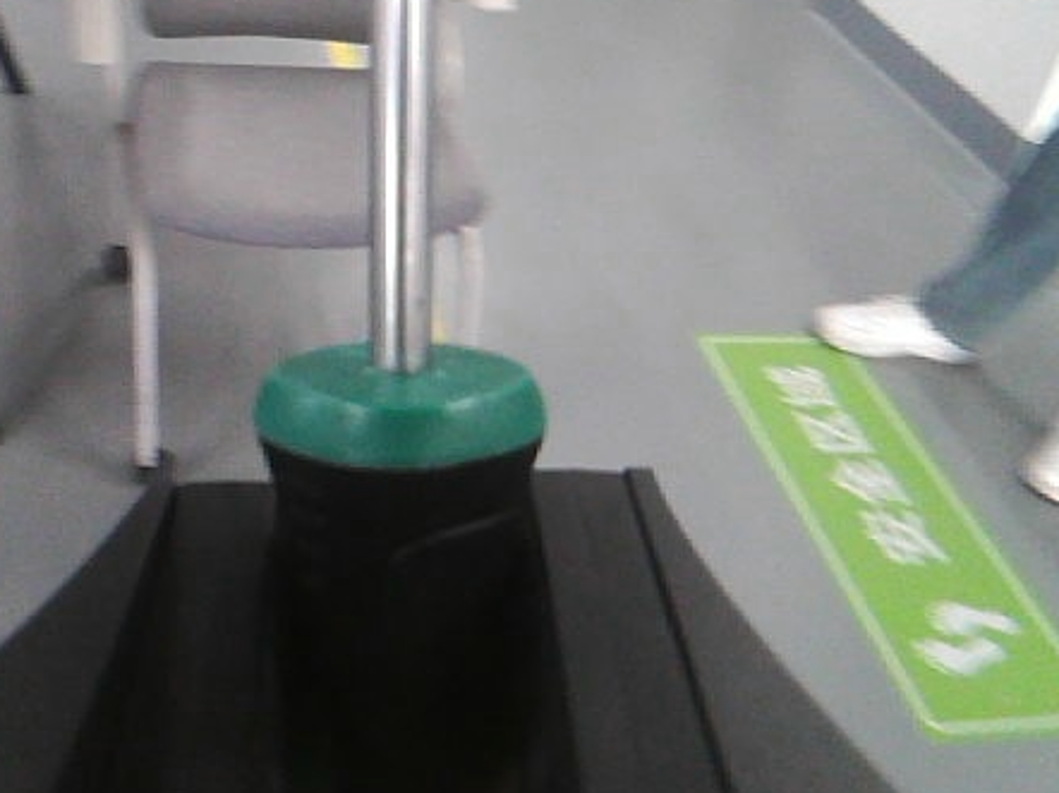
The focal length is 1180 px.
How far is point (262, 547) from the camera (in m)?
0.099
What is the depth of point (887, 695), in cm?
149.4
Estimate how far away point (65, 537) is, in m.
1.517
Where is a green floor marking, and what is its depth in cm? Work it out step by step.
Position in the image: (906, 540)
Opposite edges: (741, 335), (1031, 734)
Apparent size = √((1031 − 741)² + (734 − 335)²) = 493 px
Physical size ≈ 76.3 cm
Depth = focal length × physical size / apparent size = 1180 × 76.3 / 493 = 182.6 cm
